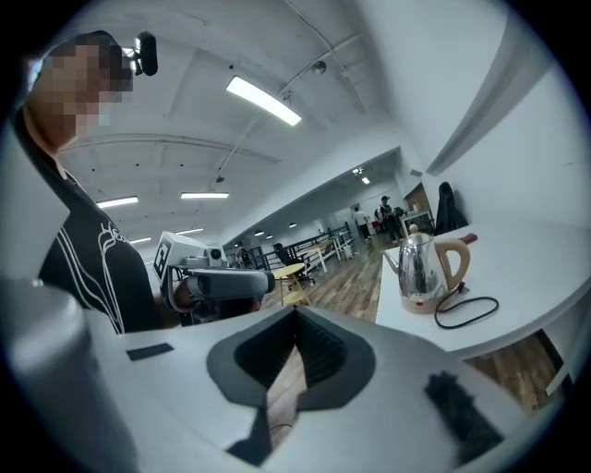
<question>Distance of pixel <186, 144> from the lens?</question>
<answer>211 centimeters</answer>
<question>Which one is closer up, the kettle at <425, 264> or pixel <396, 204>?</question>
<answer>the kettle at <425, 264></answer>
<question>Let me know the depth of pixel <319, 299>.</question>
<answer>233 centimeters</answer>
